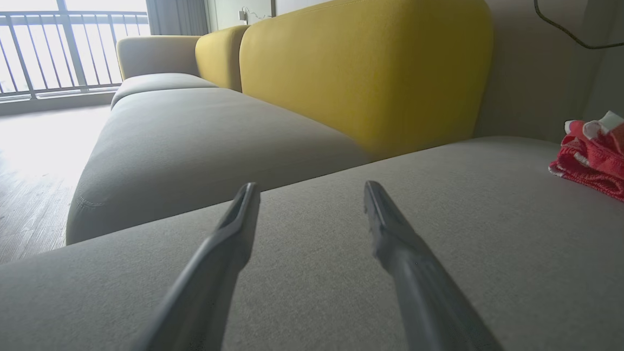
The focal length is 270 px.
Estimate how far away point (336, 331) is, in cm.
14.4
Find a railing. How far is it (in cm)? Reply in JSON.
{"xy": [39, 52], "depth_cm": 267.3}
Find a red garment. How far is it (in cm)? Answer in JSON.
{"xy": [606, 156], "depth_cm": 30.0}
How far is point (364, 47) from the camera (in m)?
0.617
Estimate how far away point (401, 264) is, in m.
0.073
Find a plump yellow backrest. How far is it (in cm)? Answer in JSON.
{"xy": [371, 62], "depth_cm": 60.5}
